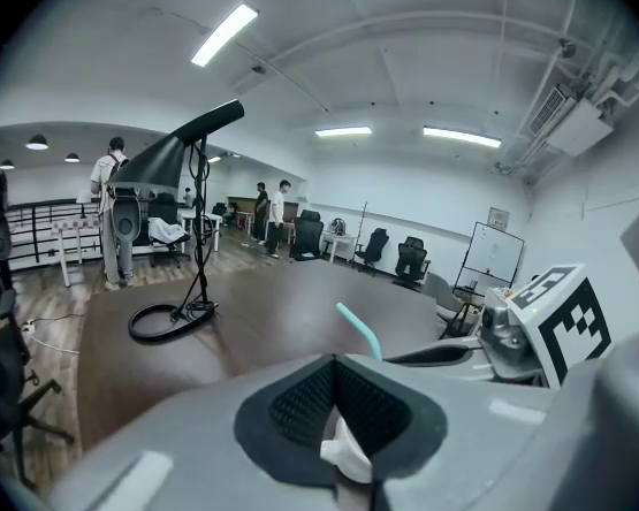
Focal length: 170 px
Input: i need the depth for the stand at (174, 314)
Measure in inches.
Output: 12.8
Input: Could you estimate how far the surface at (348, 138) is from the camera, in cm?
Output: 389.0
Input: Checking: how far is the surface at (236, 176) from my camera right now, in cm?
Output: 532.0
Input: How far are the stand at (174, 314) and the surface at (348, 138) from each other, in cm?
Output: 479.9
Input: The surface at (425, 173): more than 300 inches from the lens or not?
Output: no
